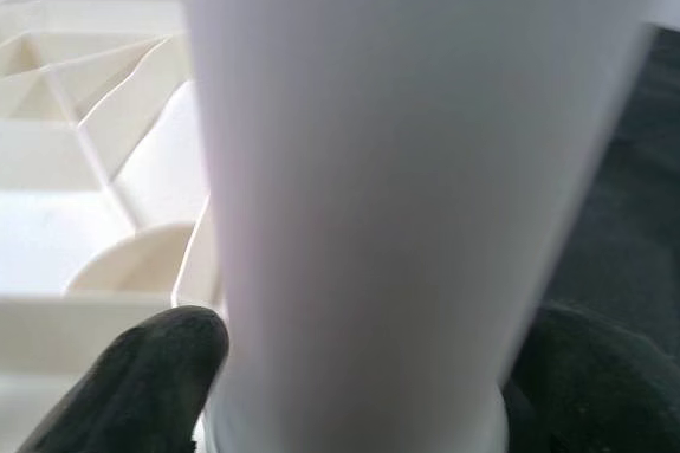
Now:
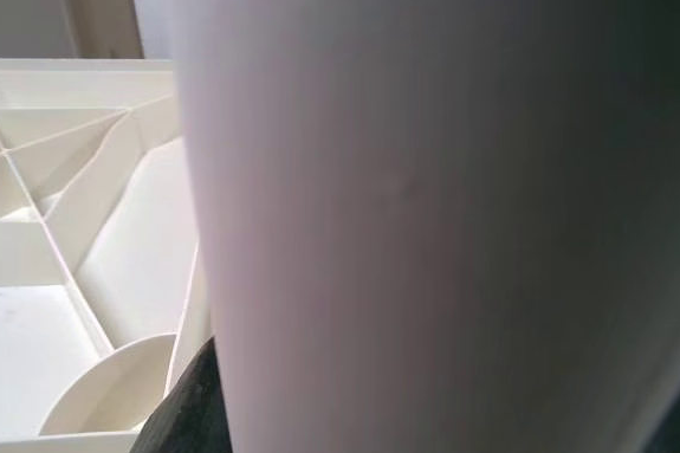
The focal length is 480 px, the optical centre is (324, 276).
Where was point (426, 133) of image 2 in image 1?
out of view
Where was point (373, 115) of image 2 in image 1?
out of view
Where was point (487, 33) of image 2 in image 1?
out of view
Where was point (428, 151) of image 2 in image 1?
out of view
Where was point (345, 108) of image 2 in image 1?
out of view
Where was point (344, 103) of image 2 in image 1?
out of view
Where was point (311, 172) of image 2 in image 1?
out of view
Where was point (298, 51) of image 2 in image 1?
out of view
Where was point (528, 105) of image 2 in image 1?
out of view
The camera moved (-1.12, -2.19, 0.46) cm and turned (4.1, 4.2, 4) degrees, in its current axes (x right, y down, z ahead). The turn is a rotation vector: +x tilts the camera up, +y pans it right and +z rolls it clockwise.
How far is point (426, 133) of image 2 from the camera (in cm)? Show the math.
Same point in image 1: out of view, so can't triangulate
Depth ≈ 4.4 cm
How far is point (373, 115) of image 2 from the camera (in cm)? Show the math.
Same point in image 1: out of view, so can't triangulate
Depth ≈ 4.5 cm
